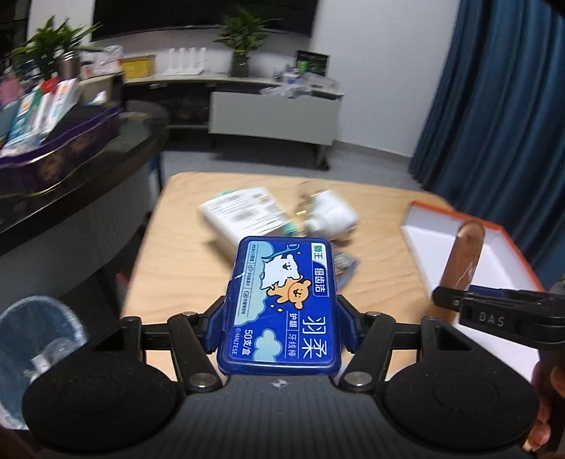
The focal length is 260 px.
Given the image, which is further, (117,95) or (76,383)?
(117,95)

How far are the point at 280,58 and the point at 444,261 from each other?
1.52 meters

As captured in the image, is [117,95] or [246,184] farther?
[117,95]

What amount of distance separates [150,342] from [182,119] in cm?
144.4

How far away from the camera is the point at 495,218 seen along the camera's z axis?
967 mm

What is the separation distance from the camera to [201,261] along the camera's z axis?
28.0 cm

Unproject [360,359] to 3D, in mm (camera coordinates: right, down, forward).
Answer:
(24, 36, 70)

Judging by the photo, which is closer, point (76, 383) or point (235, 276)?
point (76, 383)

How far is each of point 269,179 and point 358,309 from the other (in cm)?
27.6

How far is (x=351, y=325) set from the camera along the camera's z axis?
111 millimetres

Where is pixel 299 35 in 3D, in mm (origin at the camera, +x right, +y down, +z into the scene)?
(112, -1182, 1168)

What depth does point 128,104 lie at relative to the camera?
593 mm

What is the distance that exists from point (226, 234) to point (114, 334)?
0.17 meters

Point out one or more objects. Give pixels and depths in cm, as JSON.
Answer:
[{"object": "blue floss-pick case", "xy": [283, 304], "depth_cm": 12.6}]

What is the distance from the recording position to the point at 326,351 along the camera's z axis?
108 mm

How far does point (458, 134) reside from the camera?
1188 millimetres

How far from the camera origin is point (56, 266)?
320 millimetres

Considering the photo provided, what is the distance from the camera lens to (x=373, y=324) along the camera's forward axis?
9.5 centimetres
